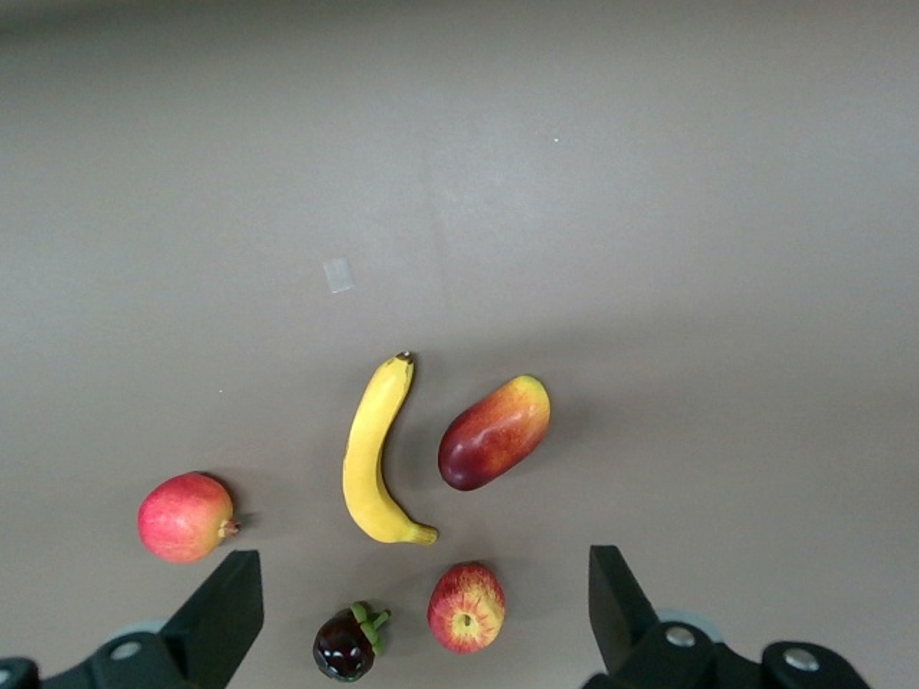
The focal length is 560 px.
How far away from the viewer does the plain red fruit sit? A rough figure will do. 489 millimetres, roughly.
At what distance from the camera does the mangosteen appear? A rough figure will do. Roughly 527 millimetres.
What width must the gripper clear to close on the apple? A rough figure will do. Around 67 millimetres, I'd say.
